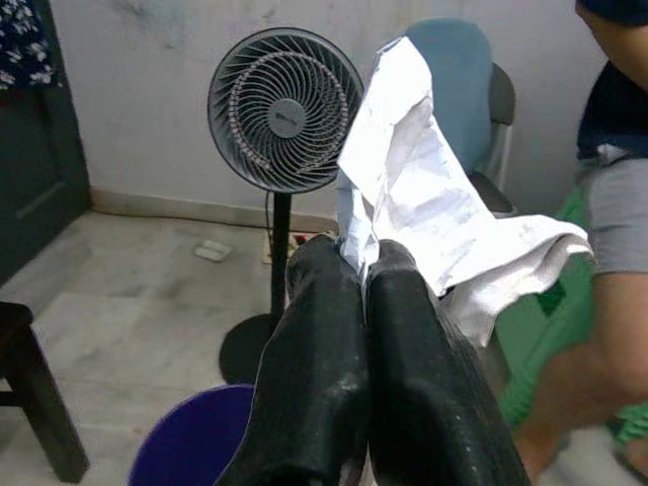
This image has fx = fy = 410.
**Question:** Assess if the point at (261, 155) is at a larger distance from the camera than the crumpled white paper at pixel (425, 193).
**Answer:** yep

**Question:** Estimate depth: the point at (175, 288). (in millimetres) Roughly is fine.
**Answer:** It's about 1238 mm away.

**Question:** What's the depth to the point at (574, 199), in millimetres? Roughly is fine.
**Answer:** The camera is 903 mm from the point at (574, 199).

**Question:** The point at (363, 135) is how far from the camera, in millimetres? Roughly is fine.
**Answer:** I'd estimate 90 mm.

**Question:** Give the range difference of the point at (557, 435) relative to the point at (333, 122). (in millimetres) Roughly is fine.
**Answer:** 104 mm behind.

